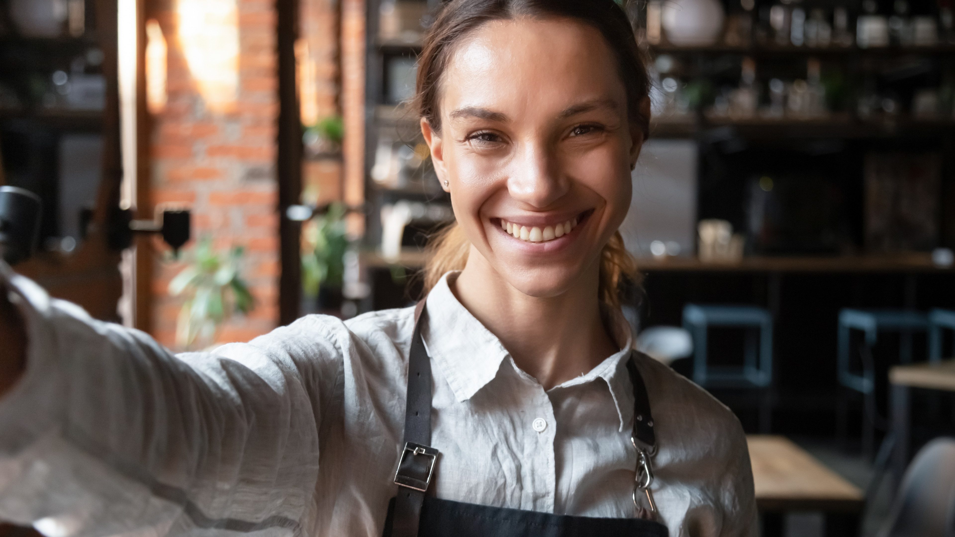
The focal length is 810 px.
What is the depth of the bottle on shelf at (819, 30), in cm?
622.3
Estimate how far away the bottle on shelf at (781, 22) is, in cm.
625.8
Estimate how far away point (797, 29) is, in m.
6.297
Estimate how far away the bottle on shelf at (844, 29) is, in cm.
627.0
